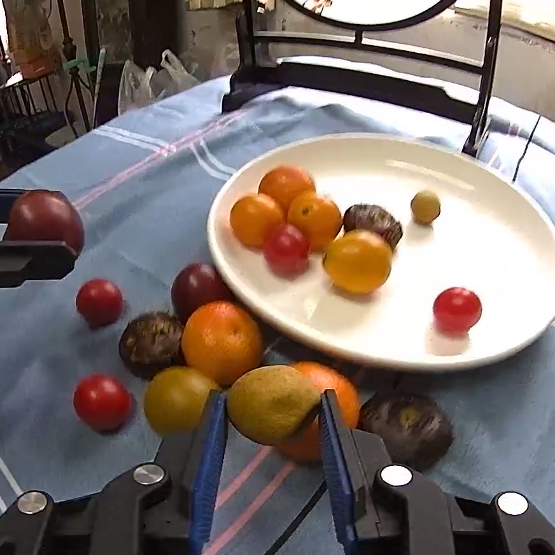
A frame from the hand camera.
[request] Which way would a fan aimed from the tomato at (x=456, y=307) at the large orange at (x=223, y=344) push the air, right or left as seen by the camera?
1) right
2) left
[reply] 2
[request] Which direction, left or right, is a sideways-moving arm going if it passes over the tomato at (x=456, y=307) before the lemon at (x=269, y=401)?
1) left
2) right
[reply] 1
